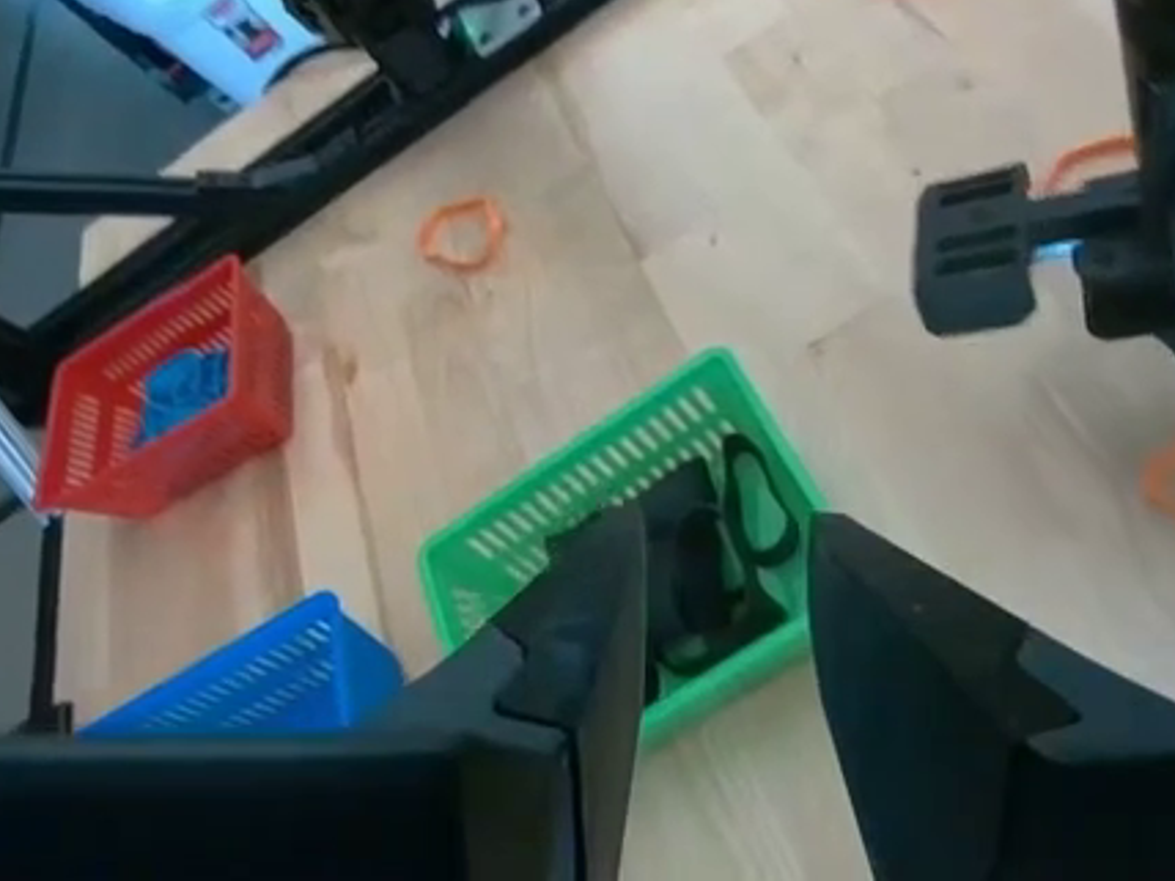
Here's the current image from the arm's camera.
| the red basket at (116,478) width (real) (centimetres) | 16.3 |
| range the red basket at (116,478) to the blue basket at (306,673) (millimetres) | 185 |
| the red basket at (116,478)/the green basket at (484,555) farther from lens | red basket |
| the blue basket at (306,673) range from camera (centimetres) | 40.6 |
